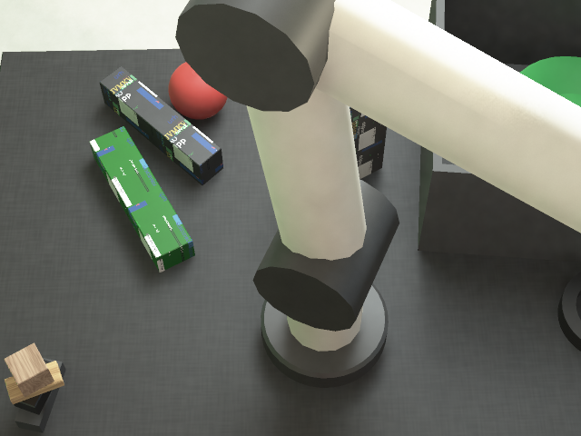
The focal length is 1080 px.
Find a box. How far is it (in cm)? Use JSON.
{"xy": [162, 125], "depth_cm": 132.0}
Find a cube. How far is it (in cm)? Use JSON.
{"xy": [29, 370], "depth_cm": 110.3}
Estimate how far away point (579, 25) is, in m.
1.345
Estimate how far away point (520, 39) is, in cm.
137.6
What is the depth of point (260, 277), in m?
1.040
